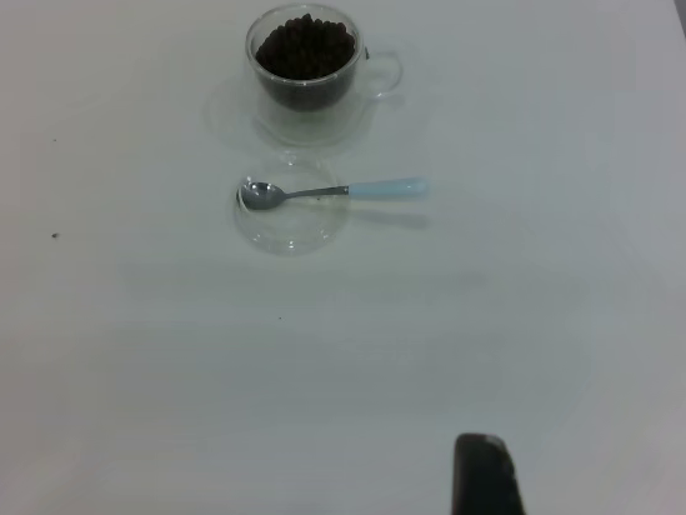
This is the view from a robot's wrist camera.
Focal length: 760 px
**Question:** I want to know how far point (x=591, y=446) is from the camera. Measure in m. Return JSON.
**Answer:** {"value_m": 0.472}

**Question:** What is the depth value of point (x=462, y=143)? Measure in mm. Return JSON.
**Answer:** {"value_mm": 615}

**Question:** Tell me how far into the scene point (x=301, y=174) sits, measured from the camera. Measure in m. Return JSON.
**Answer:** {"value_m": 0.602}

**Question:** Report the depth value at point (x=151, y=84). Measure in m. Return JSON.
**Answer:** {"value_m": 0.660}

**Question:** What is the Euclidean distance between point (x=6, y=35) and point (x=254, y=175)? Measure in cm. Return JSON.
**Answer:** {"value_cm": 28.4}

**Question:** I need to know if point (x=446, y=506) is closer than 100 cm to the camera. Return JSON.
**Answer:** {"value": true}

